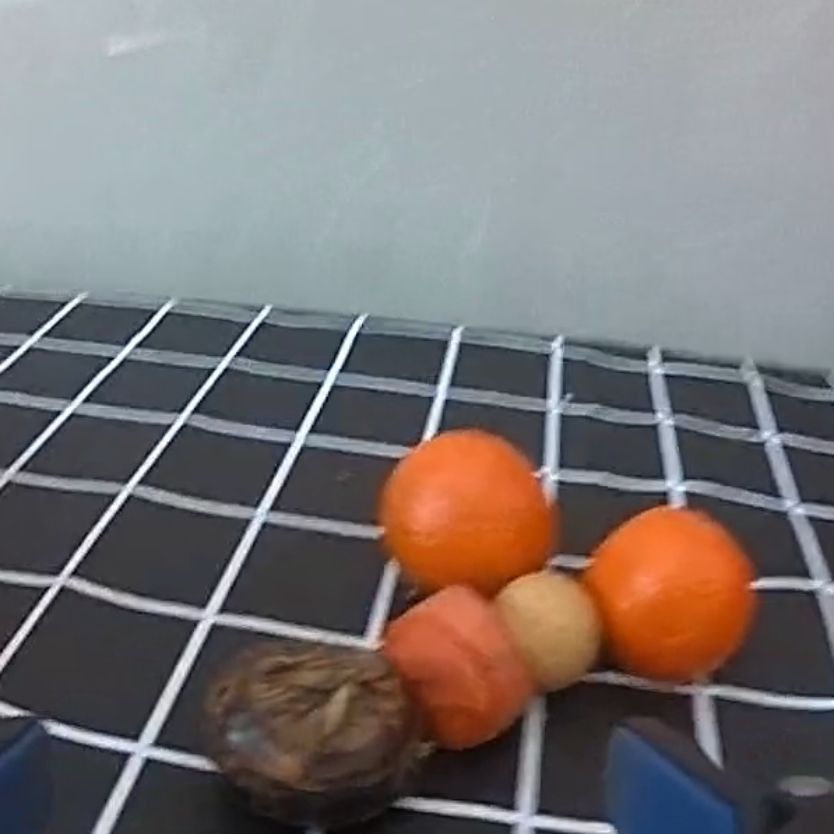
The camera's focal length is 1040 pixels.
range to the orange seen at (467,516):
23.2 centimeters
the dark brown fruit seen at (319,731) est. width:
4.2 centimeters
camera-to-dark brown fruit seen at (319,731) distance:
18.3 centimeters
